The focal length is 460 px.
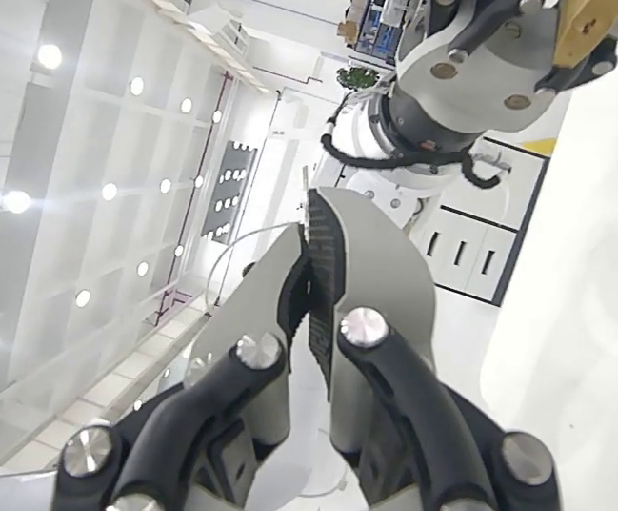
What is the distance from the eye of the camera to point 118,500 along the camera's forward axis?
0.250 ft

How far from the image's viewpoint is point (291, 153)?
7.052m

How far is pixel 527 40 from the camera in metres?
0.205

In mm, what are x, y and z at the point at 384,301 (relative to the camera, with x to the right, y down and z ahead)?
(19, 11, 116)

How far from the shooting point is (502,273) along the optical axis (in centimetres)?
227.3

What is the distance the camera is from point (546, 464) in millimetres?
87

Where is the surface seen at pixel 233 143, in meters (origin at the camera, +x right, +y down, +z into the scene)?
(-1.199, -1.887, 7.402)

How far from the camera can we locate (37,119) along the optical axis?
4.297 metres

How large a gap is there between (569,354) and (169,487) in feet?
1.418

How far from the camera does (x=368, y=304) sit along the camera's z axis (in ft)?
0.373

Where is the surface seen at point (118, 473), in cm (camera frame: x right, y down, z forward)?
(-3.5, 4.1, 8.5)

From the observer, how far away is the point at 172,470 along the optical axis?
0.082 metres

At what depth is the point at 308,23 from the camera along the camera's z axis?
17.663ft
